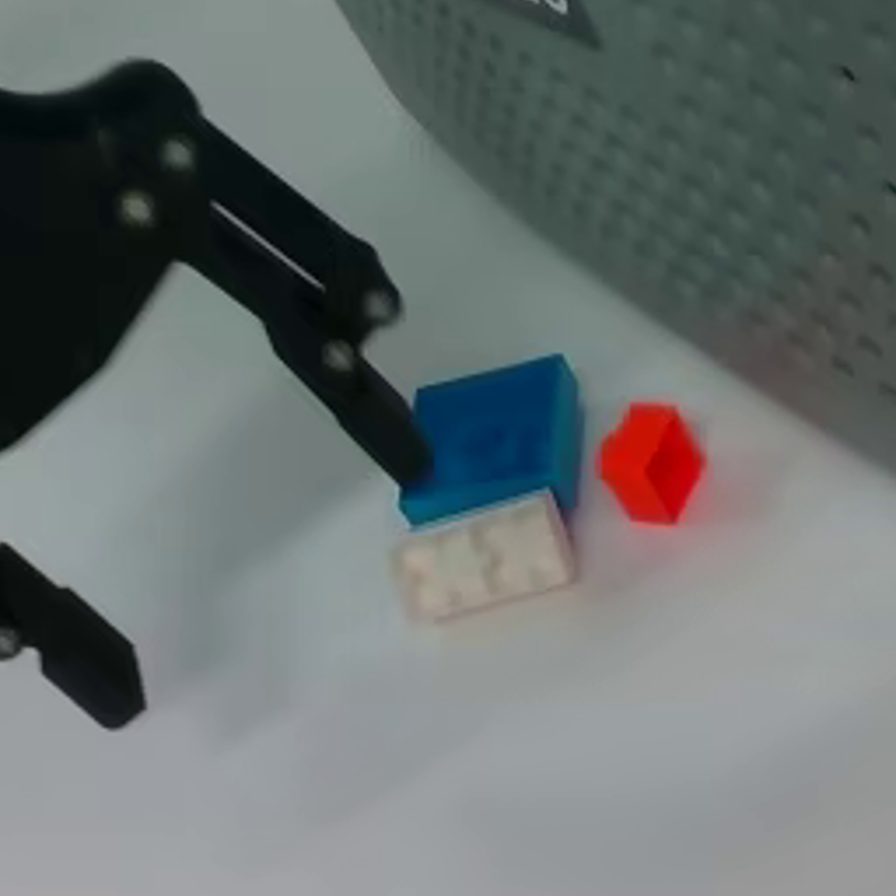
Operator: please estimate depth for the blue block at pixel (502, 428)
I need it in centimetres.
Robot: 40.1
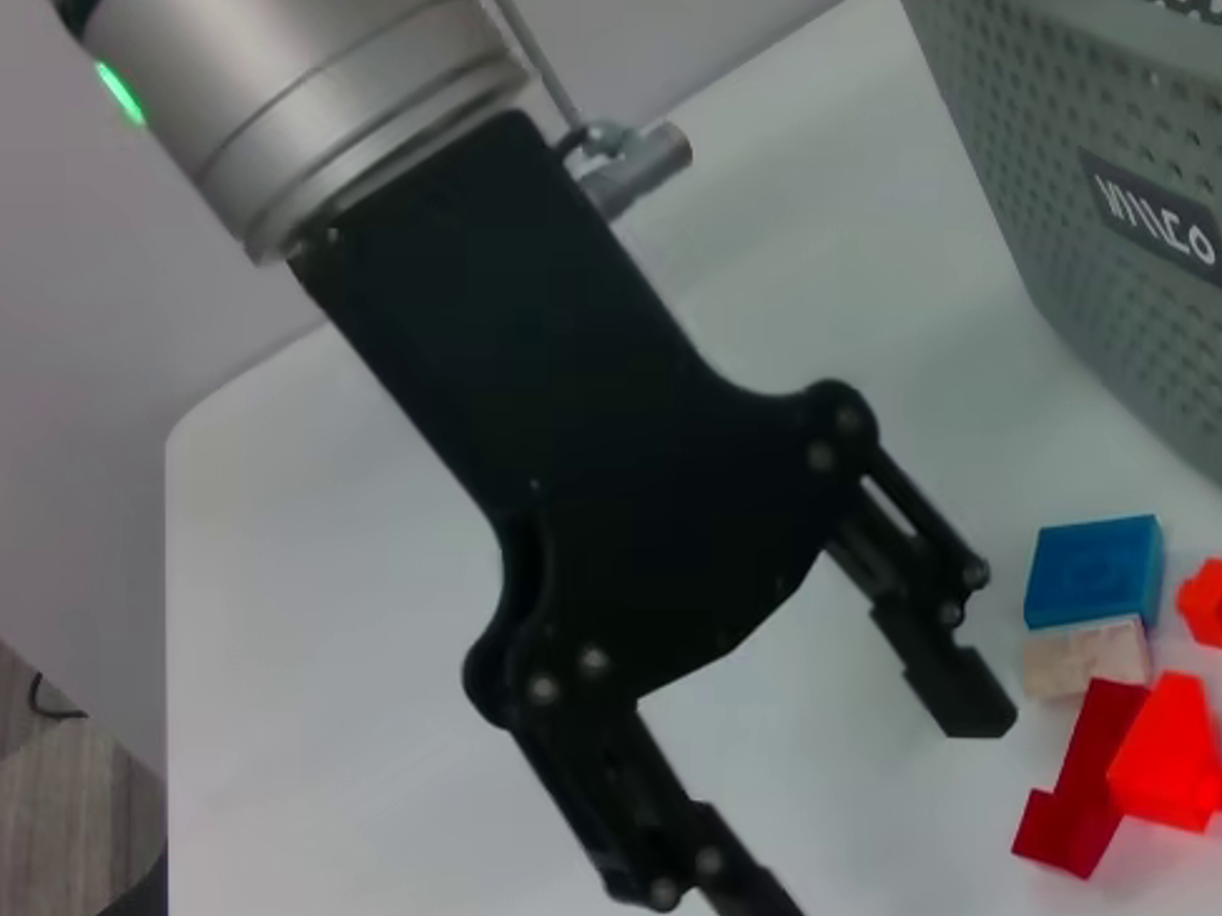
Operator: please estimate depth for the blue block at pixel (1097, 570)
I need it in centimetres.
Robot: 39.1
